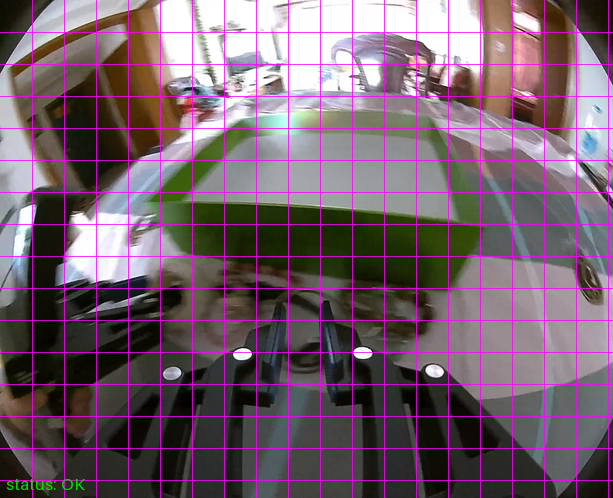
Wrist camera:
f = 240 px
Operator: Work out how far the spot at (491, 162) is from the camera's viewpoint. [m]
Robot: 0.267
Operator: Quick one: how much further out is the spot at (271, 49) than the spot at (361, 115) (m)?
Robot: 3.625
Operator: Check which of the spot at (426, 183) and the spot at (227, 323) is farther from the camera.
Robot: spot at (426, 183)
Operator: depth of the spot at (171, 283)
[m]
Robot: 0.173
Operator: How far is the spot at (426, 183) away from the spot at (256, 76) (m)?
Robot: 4.662
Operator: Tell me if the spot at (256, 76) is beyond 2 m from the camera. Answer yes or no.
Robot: yes
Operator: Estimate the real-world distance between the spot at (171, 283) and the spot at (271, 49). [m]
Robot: 5.905
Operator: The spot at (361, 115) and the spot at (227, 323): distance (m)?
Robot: 0.279
